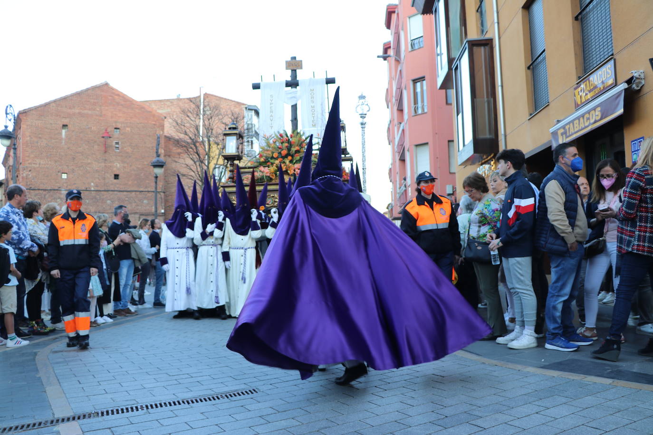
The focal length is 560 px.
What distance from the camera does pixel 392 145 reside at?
53.0 metres

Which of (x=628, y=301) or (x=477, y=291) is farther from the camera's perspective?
(x=477, y=291)

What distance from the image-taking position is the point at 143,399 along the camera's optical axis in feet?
15.6

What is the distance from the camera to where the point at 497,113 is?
16.0 meters

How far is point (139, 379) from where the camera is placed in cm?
554

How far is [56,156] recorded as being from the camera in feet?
161

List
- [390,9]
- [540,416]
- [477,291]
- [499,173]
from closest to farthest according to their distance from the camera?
[540,416], [499,173], [477,291], [390,9]

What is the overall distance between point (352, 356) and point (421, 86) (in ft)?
102

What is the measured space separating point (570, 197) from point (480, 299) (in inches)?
187

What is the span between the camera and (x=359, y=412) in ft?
13.5

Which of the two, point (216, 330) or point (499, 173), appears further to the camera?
point (216, 330)

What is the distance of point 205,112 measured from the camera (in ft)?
151

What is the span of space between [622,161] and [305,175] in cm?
699

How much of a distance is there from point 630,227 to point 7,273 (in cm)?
751

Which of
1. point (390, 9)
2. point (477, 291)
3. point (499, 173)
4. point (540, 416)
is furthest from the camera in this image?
point (390, 9)

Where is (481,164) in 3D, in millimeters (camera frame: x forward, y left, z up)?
(17656, -4860, 1660)

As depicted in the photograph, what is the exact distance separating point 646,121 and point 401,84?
100 ft

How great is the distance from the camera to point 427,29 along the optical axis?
3269 centimetres

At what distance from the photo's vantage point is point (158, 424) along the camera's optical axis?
4.02 m

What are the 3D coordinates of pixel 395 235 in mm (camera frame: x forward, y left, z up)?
(5137, -630, -162)

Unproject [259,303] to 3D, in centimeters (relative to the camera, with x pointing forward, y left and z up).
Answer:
(416, 50, -64)

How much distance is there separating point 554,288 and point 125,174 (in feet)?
163

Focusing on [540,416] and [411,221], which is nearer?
[540,416]
